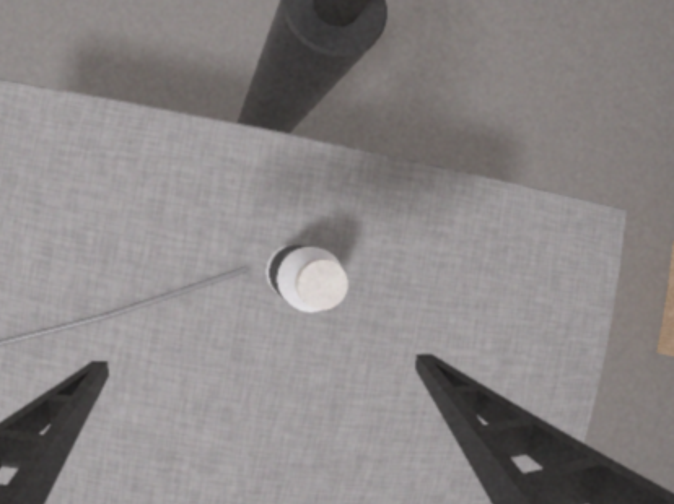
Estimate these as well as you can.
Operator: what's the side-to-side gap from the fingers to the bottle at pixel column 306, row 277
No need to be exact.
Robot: right: 28mm
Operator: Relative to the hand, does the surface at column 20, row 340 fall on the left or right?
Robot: left
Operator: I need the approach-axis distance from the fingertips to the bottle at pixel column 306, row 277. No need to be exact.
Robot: approximately 154mm
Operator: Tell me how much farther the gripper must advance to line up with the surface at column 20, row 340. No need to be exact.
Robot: approximately 220mm
